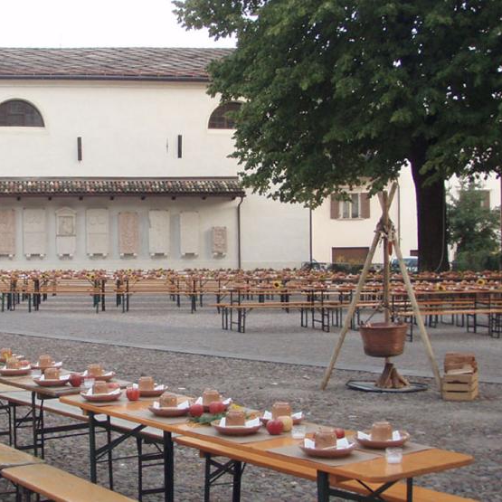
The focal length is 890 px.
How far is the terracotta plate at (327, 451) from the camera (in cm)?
391.4
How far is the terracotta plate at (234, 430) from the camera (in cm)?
443.4
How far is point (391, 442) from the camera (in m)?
4.059
